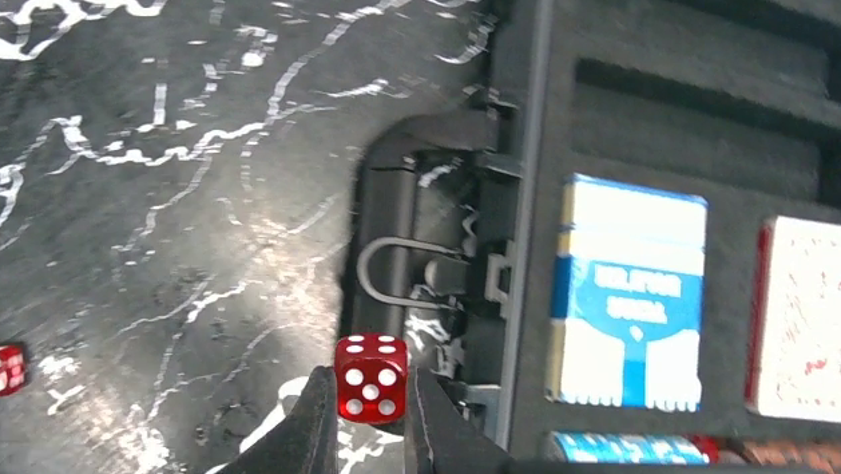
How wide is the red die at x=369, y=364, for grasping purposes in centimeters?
About 1.6 cm
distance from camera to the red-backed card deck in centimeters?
About 26.6 cm
